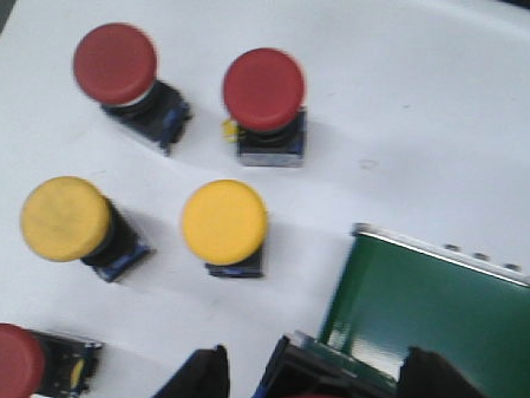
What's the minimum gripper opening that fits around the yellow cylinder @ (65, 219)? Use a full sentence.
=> The width across the yellow cylinder @ (65, 219) works out to 1.5 inches.
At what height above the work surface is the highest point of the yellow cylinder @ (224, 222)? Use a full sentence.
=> Measured up from the work surface, the highest point of the yellow cylinder @ (224, 222) is at 2.9 inches.
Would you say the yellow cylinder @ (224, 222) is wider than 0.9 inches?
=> Yes.
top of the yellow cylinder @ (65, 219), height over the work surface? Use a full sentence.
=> Measured up from the work surface, the highest point of the yellow cylinder @ (65, 219) is at 2.9 inches.
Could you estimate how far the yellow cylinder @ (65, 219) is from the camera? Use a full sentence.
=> The z-distance from the camera to the yellow cylinder @ (65, 219) is 10.0 inches.
